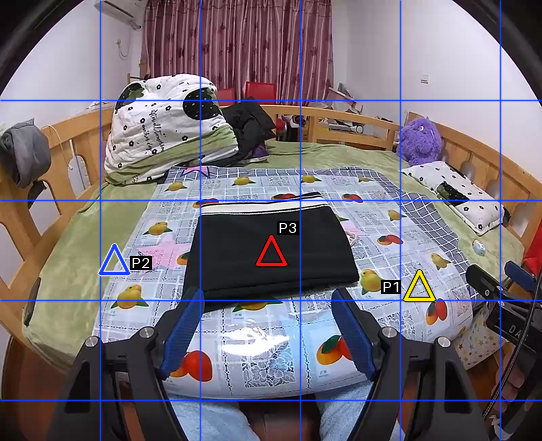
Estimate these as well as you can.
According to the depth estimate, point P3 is 0.405 metres from the camera.
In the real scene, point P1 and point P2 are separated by 0.723 metres, point to point.
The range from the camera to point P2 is 0.412 metres.
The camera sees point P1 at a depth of 0.367 metres.
